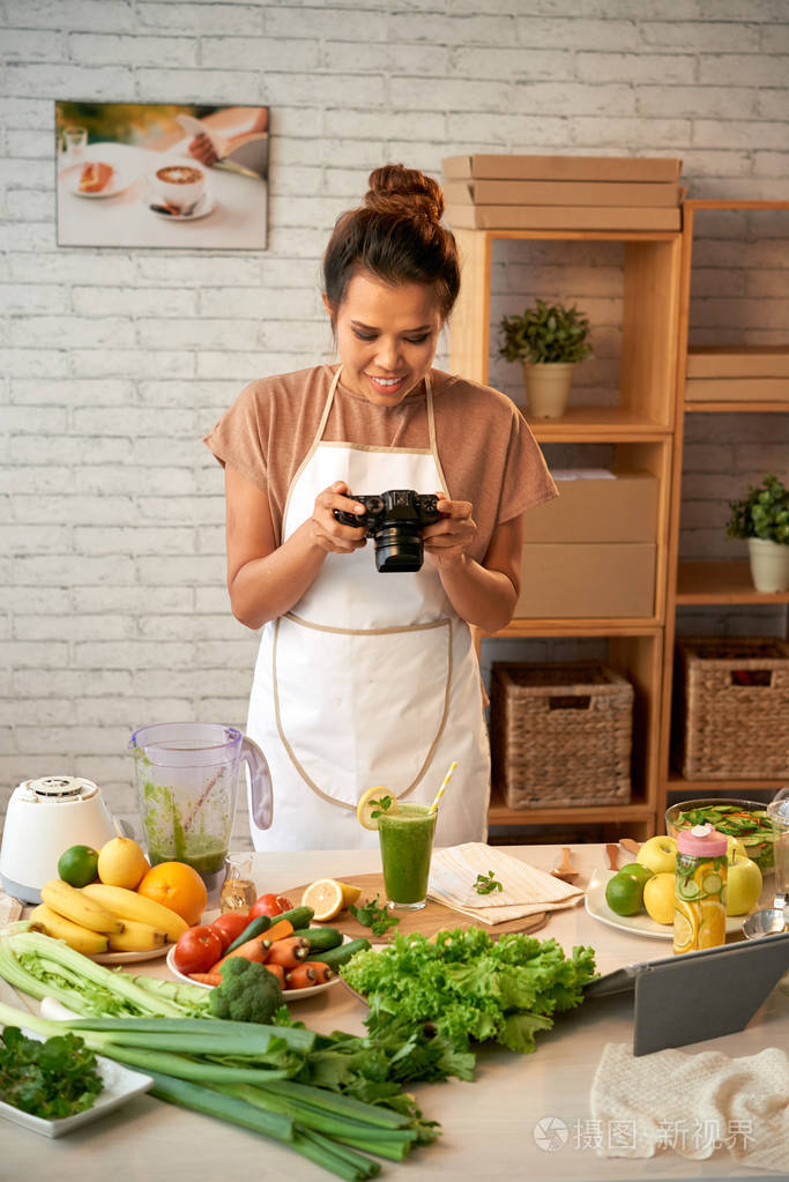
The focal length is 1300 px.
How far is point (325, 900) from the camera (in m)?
1.699
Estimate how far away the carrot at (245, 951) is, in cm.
147.8
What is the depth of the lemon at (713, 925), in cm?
152.3
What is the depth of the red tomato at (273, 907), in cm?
160.1
